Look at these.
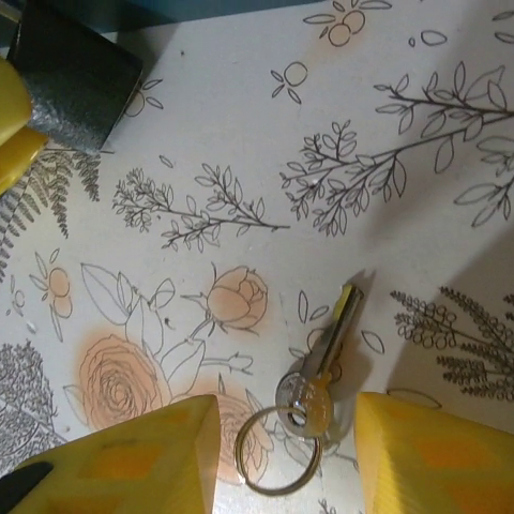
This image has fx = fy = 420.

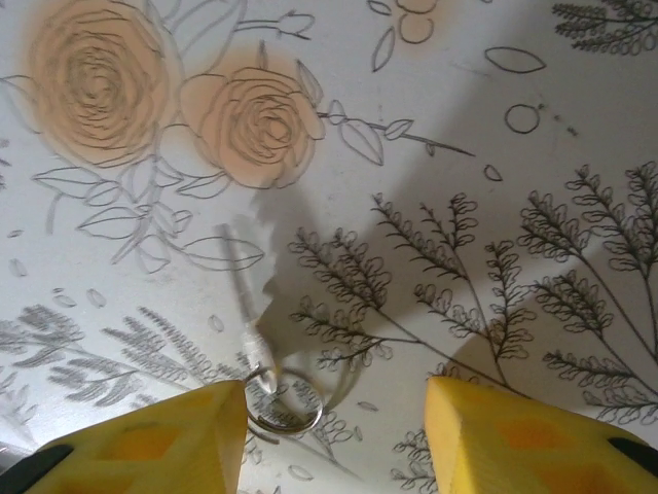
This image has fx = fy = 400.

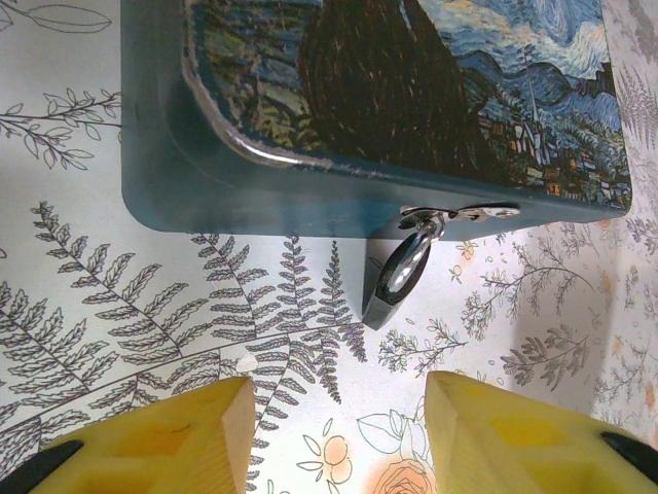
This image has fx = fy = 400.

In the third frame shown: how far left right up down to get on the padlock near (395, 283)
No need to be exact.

18 millimeters to the right; 4 millimeters up

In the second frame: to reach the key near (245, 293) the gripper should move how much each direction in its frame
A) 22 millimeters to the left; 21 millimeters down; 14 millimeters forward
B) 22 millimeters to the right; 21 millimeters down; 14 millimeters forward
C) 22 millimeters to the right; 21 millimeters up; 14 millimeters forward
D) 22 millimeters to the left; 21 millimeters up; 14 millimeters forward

D

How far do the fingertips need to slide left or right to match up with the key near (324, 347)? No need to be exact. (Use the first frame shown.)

9 millimeters to the right

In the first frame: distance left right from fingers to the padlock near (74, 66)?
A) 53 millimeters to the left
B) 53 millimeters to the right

A

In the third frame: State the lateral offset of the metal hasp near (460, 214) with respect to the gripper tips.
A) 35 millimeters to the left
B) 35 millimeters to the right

B

